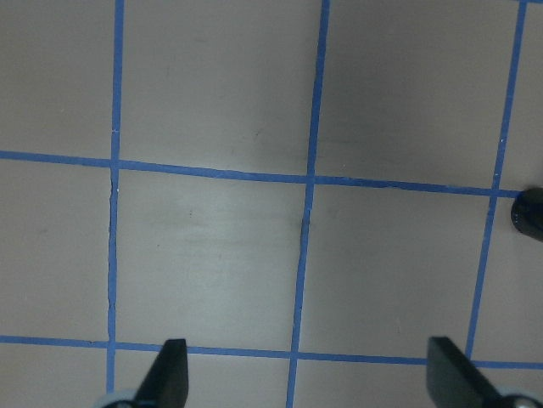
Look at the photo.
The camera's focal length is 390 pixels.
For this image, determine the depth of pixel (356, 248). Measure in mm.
Close to 511 mm.
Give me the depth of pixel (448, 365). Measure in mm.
127 mm or so.
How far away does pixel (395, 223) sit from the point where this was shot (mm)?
The depth is 509 mm.
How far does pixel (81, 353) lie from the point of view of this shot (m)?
Maybe 0.516 m.
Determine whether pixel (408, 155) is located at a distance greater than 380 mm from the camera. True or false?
True.
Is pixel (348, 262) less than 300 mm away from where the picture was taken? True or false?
False.
